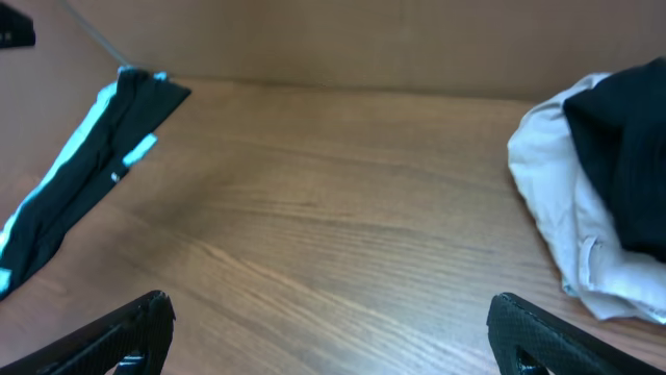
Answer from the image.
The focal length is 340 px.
Depth-wise, along the approach, the dark cloth at column 616, row 113 lies in front of the fingers by 23.6 cm.
Lining my fingers up with the dark cloth at column 616, row 113 takes a sideways move of 26.0 cm to the right.
